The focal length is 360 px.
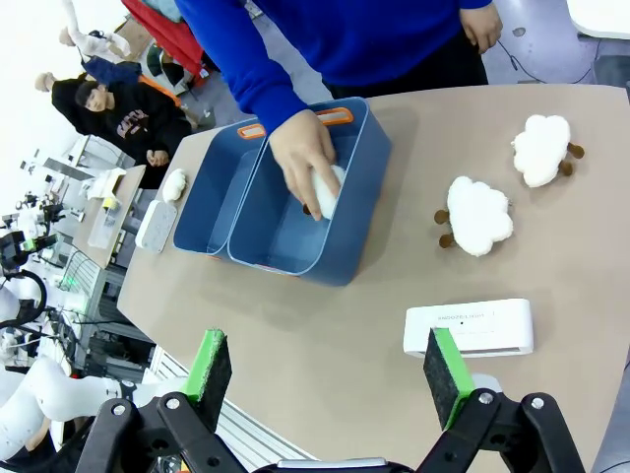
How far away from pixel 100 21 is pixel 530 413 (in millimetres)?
4934

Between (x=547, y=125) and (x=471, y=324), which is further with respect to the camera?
(x=547, y=125)

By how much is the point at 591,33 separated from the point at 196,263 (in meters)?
0.92

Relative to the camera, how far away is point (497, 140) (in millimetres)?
438

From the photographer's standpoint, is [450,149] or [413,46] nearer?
[450,149]

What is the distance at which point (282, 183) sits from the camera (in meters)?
0.63

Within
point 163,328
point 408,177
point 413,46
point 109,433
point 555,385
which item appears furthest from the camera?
point 163,328

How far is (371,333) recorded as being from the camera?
0.46 metres

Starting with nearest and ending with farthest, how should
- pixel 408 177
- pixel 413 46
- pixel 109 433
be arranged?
1. pixel 109 433
2. pixel 408 177
3. pixel 413 46

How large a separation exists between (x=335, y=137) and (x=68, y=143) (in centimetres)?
406.2

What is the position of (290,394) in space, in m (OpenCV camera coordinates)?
(-0.037, 0.226, 0.501)

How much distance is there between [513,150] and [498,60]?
138.6 cm

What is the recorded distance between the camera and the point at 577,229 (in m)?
0.34

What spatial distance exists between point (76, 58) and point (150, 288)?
4.07 m

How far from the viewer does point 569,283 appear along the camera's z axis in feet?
1.07

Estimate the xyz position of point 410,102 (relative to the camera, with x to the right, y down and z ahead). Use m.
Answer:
(0.161, -0.237, 0.558)

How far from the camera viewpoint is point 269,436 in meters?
0.67

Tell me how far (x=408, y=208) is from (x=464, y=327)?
0.22 m

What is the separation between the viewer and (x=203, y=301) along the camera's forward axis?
0.71m

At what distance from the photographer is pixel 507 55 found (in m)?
1.38

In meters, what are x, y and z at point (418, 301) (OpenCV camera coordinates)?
(0.130, 0.073, 0.436)

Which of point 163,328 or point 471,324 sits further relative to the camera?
point 163,328

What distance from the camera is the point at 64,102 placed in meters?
2.40
